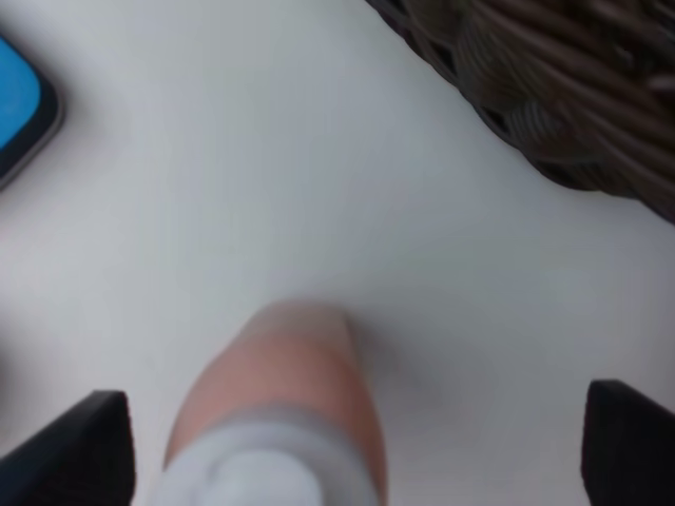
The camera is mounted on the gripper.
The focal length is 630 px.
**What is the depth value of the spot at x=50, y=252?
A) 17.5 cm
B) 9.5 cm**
A

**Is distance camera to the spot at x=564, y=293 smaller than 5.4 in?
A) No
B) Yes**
A

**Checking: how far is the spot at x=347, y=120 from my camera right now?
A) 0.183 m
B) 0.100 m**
A

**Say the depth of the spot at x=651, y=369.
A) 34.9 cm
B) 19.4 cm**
B

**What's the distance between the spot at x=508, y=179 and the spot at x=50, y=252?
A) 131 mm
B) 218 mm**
A

